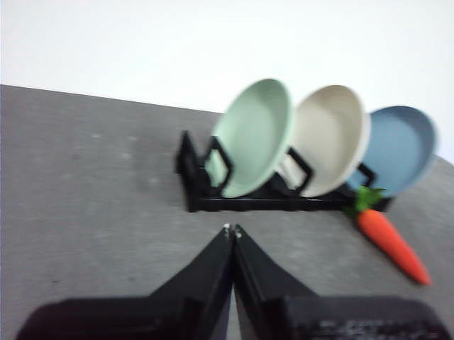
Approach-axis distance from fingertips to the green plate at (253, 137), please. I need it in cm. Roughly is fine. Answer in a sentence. The axial distance from the jaws to the green plate at (253, 137) is 42 centimetres.
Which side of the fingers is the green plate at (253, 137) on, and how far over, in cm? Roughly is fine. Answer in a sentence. The horizontal offset in the image from the tool tip to the green plate at (253, 137) is 4 centimetres right.
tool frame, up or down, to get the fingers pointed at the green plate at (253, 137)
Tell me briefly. Move the gripper down.
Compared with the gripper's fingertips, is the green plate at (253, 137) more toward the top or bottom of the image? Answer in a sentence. The green plate at (253, 137) is nearer the top of the image than the gripper's fingertips.
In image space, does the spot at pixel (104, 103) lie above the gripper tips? Yes.
